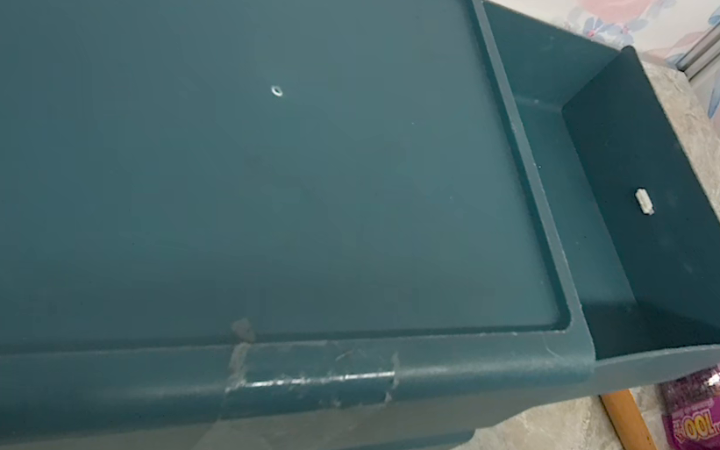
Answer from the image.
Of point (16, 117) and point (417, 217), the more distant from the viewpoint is point (417, 217).
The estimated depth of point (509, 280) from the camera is 19.5 cm.
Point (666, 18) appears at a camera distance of 77.3 cm.
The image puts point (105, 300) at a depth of 14.6 cm.
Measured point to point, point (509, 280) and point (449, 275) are 2.4 cm apart.
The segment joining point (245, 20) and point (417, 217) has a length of 8.5 cm.
